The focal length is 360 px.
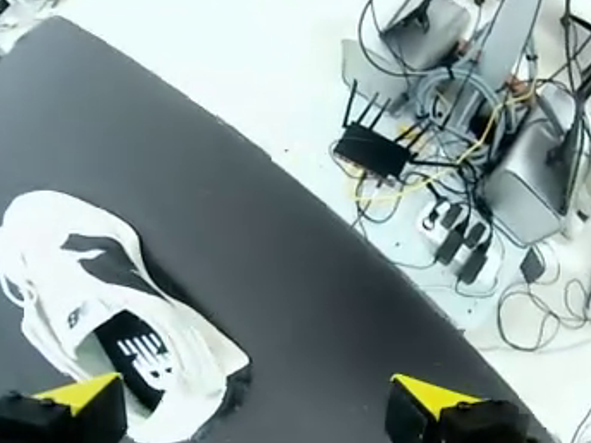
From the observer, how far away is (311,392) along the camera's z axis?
0.858ft

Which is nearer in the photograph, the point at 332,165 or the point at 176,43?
the point at 332,165

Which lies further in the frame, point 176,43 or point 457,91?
point 176,43

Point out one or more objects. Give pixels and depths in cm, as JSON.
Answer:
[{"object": "sneaker", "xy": [107, 315], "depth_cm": 21.4}]

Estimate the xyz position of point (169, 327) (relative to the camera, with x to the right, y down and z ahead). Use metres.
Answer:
(-0.079, 0.067, 0.212)

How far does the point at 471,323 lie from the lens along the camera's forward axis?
912 millimetres

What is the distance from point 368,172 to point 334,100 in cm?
38.2

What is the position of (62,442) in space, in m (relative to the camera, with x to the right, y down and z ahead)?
(-0.052, 0.050, 0.058)

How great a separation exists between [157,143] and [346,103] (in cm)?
100.6

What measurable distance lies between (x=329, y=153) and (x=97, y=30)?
1457mm

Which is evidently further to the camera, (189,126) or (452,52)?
(452,52)

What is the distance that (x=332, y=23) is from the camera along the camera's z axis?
1.39 meters

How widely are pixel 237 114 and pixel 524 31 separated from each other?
97.5 cm

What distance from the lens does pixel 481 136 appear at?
927mm

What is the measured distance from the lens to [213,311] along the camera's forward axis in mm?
286

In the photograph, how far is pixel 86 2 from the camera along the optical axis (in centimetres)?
165.3

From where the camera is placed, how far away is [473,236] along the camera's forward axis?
904mm

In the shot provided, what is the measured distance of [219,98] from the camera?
4.232ft
